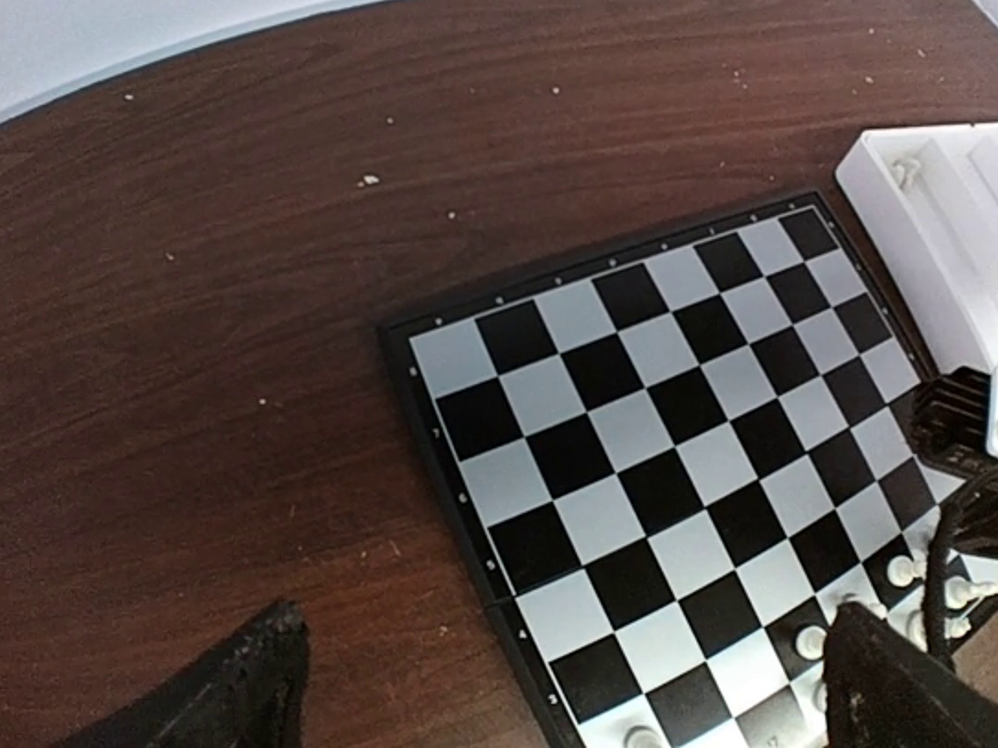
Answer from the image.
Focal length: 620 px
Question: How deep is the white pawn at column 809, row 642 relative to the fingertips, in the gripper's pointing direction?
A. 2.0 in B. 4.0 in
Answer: B.

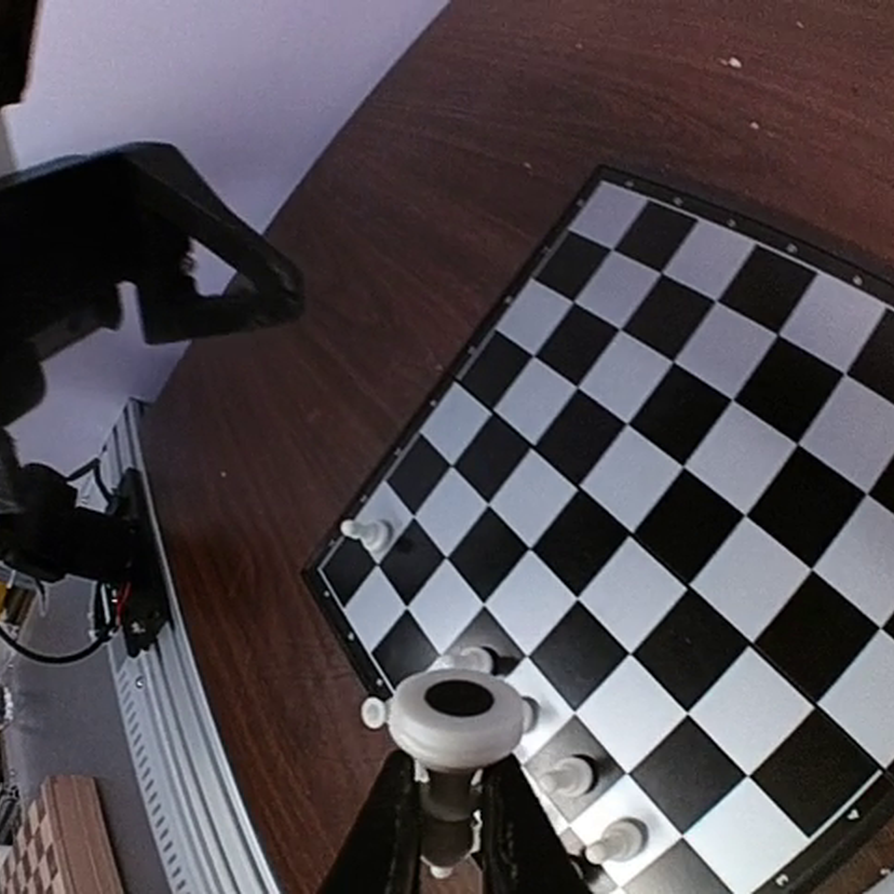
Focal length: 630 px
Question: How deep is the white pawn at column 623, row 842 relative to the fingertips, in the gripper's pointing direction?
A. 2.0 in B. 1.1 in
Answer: A.

